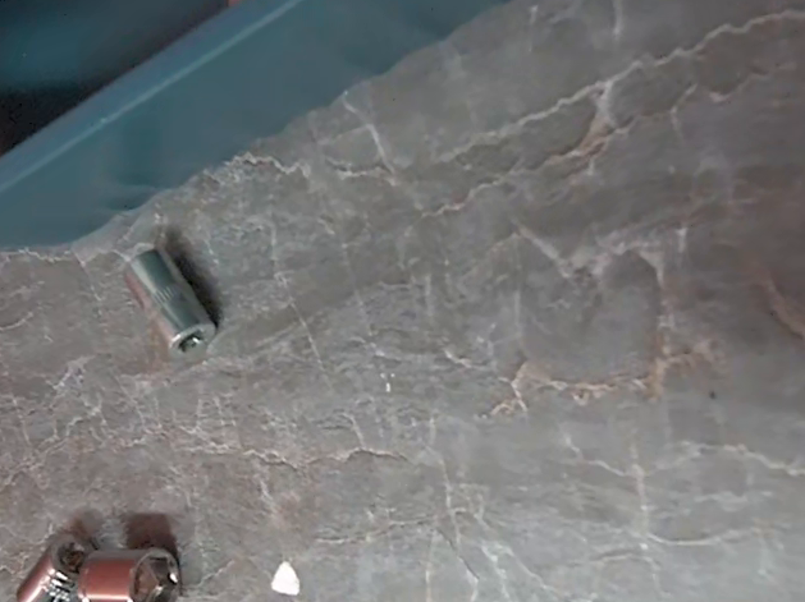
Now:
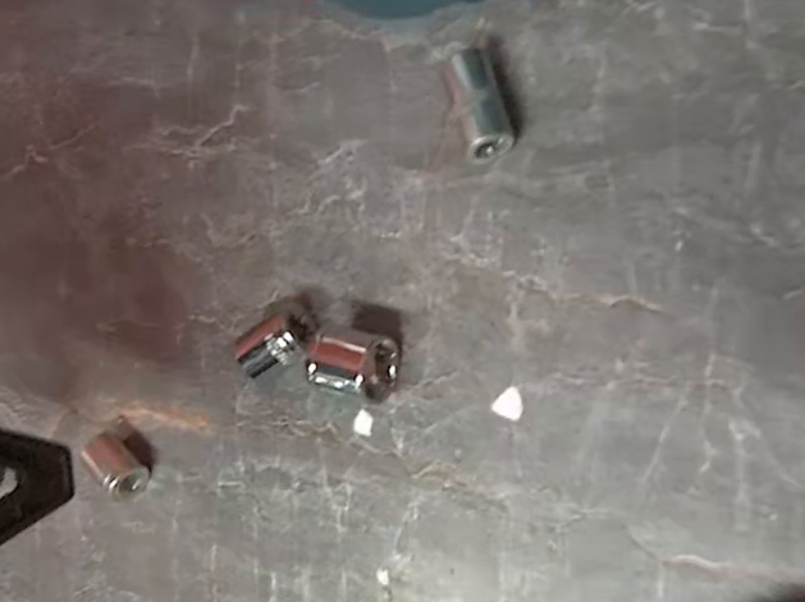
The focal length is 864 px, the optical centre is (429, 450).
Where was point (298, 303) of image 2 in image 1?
[72, 531]
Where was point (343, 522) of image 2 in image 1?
out of view
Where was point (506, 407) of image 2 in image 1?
[284, 583]
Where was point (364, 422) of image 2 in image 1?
out of view
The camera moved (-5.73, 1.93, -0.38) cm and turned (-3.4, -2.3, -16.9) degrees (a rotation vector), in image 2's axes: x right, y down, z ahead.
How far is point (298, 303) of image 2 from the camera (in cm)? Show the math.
In image 1: (72, 531)
Lens distortion: small, but non-square pixels can throw off triangulation
Depth by eye ≈ 27.2 cm
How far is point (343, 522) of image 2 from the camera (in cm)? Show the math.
In image 1: out of view, so can't triangulate
Depth by eye ≈ 26.7 cm
